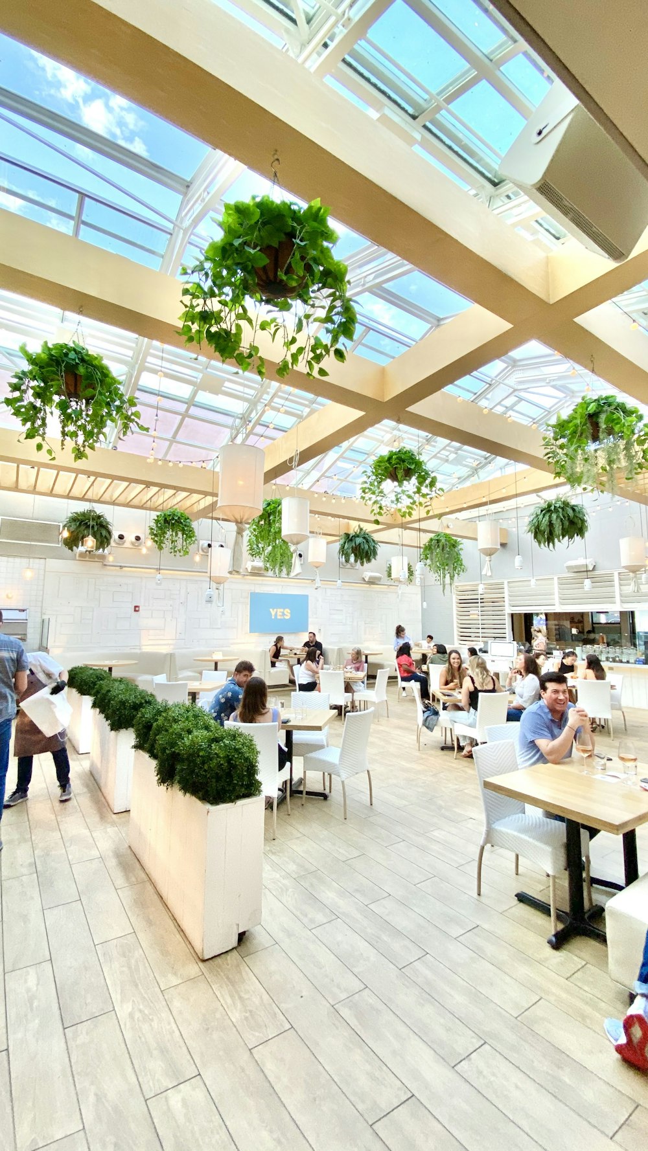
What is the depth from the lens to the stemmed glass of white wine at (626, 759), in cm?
271.9
